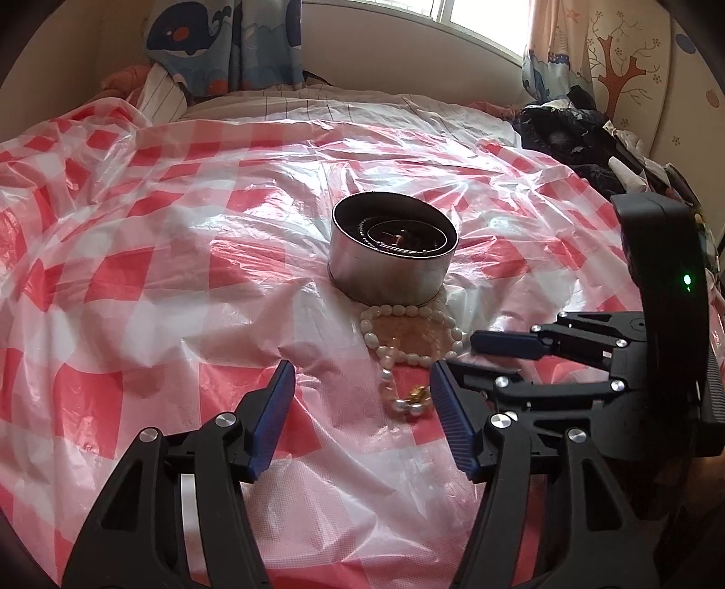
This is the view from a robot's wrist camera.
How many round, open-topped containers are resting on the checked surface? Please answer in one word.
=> One
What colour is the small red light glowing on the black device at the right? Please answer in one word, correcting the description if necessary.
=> Green
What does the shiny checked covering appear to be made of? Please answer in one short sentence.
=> The checked covering appears to be made of plastic.
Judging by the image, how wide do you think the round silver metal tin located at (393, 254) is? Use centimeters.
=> 8.6 cm.
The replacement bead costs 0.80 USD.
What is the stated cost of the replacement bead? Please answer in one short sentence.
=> The replacement bead costs 0.80 USD.
